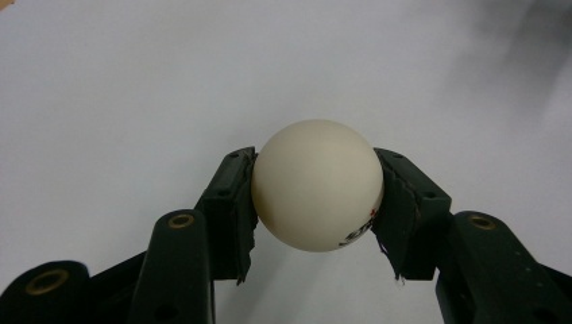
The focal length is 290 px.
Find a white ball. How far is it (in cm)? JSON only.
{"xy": [316, 188], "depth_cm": 6.9}
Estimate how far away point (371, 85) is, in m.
0.221
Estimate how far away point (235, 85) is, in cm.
22.0
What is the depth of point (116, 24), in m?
0.243
